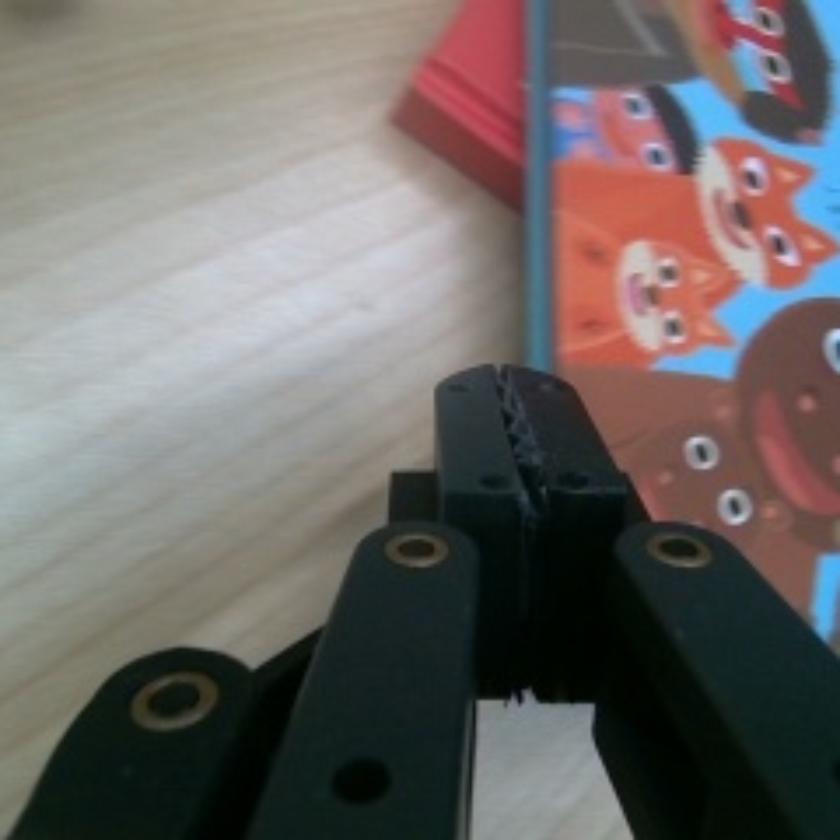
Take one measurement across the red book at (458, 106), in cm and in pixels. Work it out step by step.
Physical span ≈ 2.2 cm
Endpoints: (397, 106), (523, 106)
Span in pixels = 523 - 397 = 126 px
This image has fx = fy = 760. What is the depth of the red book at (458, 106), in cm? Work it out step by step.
Depth = focal length * physical span / span in pixels = 760 * 2.2 / 126 = 13.3 cm
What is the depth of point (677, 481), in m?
0.114
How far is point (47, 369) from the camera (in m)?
0.105
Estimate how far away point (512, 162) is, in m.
0.129
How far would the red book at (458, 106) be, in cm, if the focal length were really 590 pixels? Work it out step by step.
Depth = focal length * physical span / span in pixels = 590 * 2.2 / 126 = 10.3 cm
